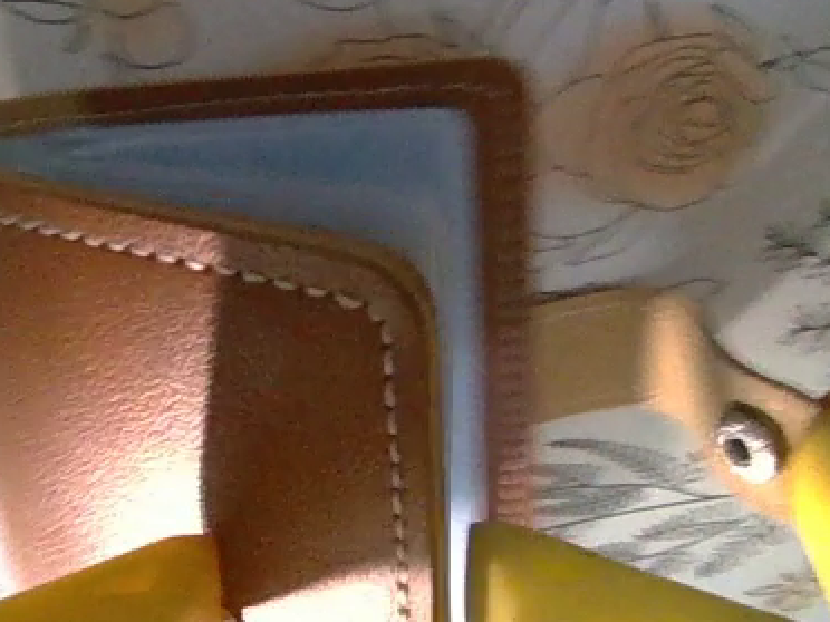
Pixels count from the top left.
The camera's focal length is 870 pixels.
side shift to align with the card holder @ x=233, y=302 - Left by 11 mm.
